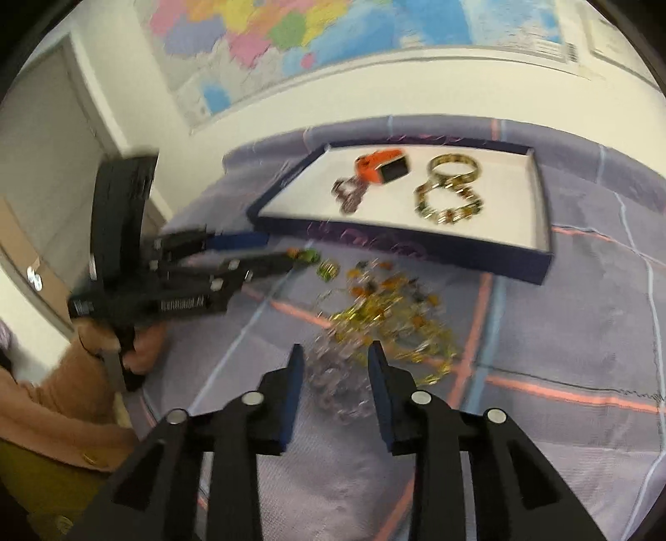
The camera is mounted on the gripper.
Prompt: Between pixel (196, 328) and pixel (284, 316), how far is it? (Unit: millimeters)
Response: 98 millimeters

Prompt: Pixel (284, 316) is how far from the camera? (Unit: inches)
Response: 7.7 inches

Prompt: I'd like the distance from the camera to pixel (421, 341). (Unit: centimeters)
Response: 14.6 centimeters

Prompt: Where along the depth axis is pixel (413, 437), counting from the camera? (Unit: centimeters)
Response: 6.4 centimeters

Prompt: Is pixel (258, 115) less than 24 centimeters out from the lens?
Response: no

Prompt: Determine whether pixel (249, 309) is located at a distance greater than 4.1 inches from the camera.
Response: yes

